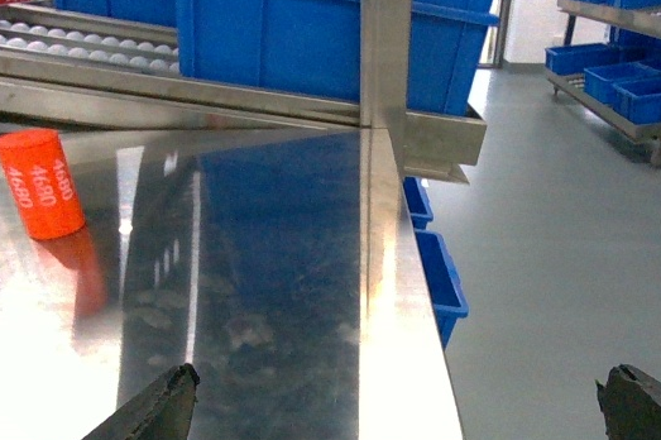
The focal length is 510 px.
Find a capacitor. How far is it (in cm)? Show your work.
Location: (42, 183)
Edge pixels: (22, 130), (57, 238)
Size in pixels = sqrt((57 - 22)^2 + (238 - 130)^2) = 114 px
Actual size: about 9.1 cm
Distance = focal length * actual size / size in pixels = 510 * 9.1 / 114 = 40.7 cm
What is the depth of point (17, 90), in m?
0.70
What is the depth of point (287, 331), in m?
0.32
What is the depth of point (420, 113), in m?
0.77
